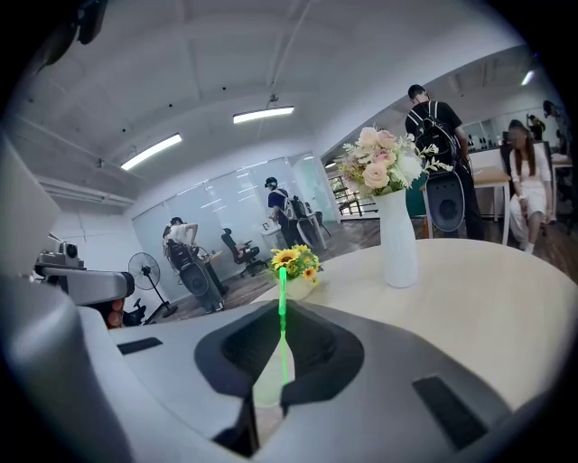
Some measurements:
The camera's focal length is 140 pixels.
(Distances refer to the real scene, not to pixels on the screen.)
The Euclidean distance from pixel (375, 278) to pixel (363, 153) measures 0.33 m.
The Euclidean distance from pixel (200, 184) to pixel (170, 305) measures 2.91 m.
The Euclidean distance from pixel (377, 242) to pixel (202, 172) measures 3.79 m.
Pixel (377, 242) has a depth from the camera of 1.92 m.
